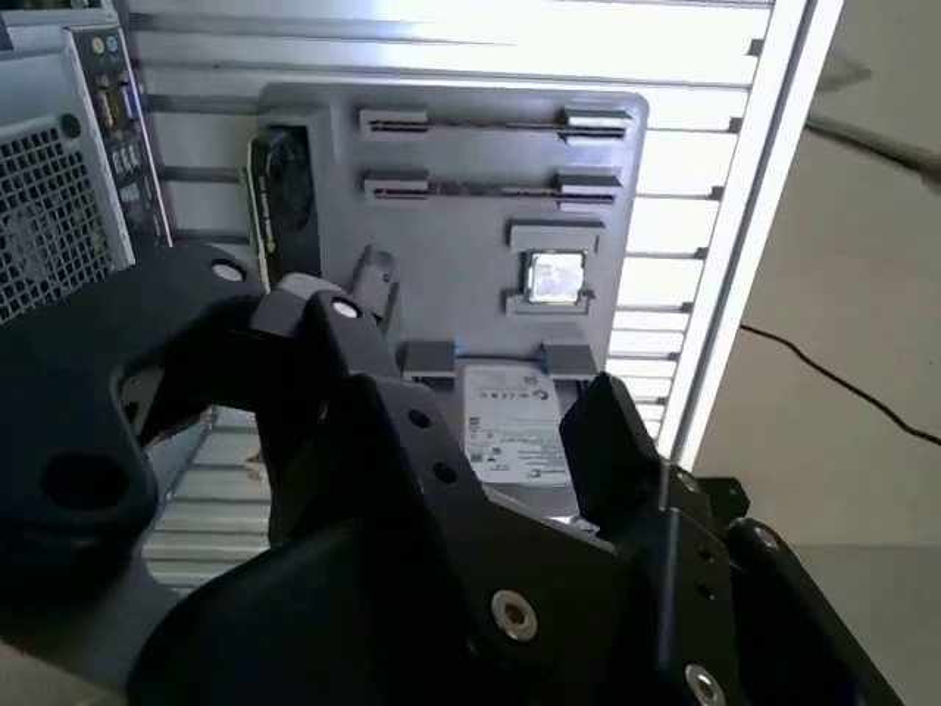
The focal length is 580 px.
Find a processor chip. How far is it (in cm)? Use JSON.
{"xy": [553, 272], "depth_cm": 36.1}
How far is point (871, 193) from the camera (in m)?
1.16
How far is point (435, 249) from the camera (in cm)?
36.3
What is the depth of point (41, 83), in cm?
24.3
